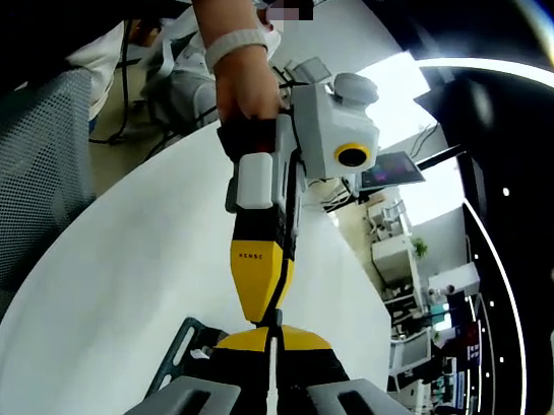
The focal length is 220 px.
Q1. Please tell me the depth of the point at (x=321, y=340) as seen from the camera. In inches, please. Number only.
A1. 3.3

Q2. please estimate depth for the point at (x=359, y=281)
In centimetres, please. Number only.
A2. 73.8

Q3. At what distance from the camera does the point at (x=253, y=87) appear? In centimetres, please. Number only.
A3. 14.9

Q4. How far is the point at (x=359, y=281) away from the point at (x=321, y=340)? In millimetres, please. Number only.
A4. 748

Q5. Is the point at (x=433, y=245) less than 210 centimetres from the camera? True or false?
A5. False.

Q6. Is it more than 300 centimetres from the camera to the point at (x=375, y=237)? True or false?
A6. True.

